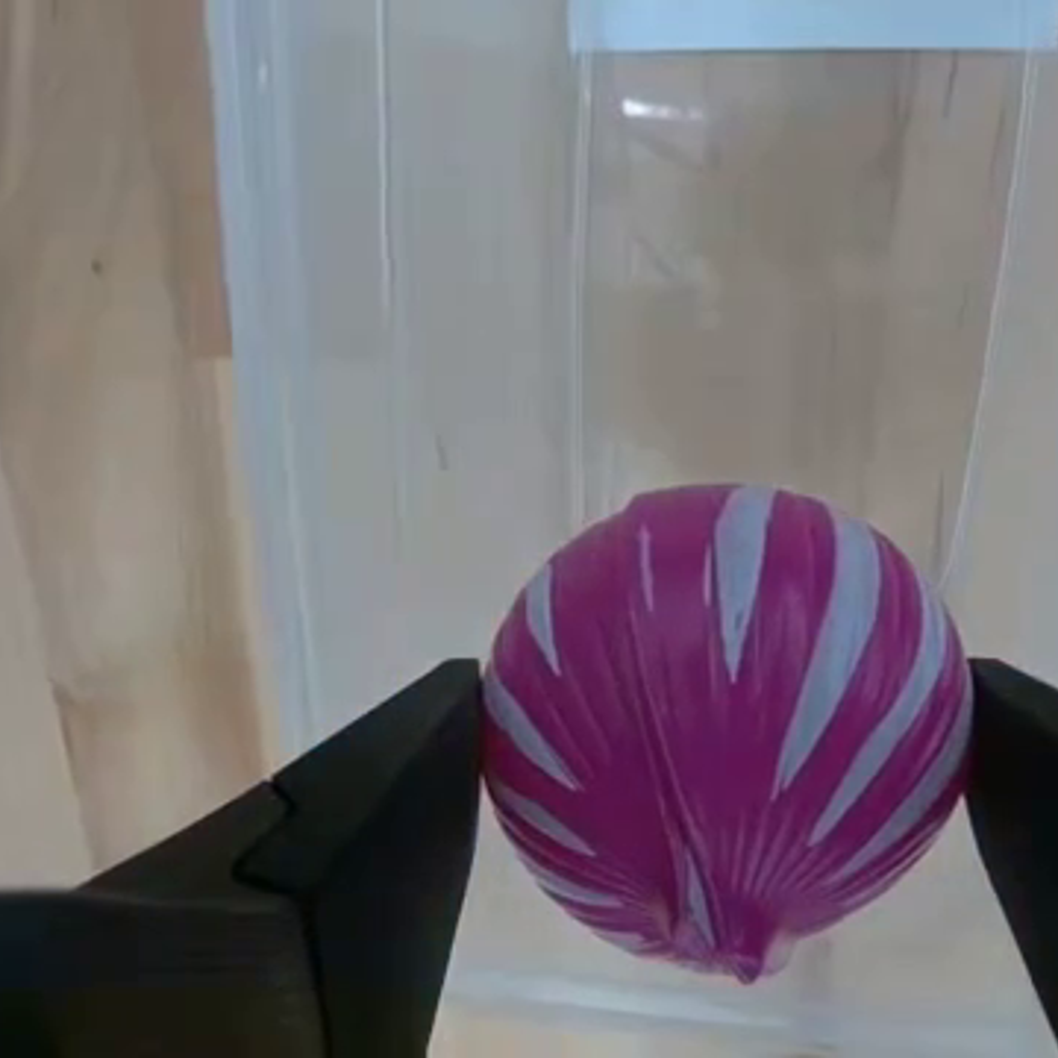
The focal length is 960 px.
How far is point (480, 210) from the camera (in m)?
0.178
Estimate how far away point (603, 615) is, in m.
0.090
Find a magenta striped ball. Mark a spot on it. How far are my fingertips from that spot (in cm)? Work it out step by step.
Where the fingertips would meet: at (746, 700), depth ≈ 10.9 cm
Magenta striped ball: at (730, 674), depth ≈ 8.6 cm
Ahead = object depth - fingertip depth = 8.6 - 10.9 = -2.3 cm
Right of the fingertips ≈ -0.4 cm
Down from the fingertips ≈ -0.6 cm
Straight-line distance = √(ahead² + right² + down²) = √((-2.3)² + (-0.4)² + (-0.6)²) = 2.4 cm
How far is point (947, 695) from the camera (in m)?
0.094
